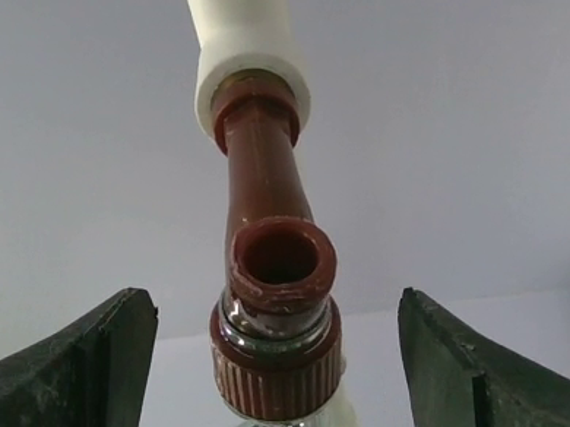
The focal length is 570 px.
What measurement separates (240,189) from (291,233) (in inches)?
0.98

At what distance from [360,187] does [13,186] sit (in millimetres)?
456

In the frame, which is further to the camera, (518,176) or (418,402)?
(518,176)

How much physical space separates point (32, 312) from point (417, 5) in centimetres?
78.0

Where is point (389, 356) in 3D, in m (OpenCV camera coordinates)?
(0.177, 0.243, 0.963)

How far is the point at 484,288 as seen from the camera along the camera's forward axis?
38.86 inches

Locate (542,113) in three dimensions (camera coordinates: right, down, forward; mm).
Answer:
(314, -122, 693)

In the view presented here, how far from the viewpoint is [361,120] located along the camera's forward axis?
0.698m

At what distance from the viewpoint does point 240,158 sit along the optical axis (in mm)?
153

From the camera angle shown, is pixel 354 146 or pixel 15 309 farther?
pixel 15 309

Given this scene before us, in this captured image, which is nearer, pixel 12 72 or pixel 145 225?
pixel 12 72

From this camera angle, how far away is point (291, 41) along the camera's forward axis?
192 mm

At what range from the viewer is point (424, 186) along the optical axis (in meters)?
0.790

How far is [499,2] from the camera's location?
0.583 meters

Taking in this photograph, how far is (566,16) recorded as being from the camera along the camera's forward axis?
0.594 meters

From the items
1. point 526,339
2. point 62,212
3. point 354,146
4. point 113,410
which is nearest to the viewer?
point 113,410

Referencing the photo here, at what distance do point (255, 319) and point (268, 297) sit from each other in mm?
12

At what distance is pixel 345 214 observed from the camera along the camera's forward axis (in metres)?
0.832

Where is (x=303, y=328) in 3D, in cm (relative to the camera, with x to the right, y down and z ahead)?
(0.4, 2.7, 13.3)

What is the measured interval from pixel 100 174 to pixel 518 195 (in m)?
0.569

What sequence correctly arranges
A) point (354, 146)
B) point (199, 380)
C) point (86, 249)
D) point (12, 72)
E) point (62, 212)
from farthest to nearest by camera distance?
1. point (199, 380)
2. point (86, 249)
3. point (62, 212)
4. point (354, 146)
5. point (12, 72)

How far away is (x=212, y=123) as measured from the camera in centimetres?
17.8

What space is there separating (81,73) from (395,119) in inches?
14.23
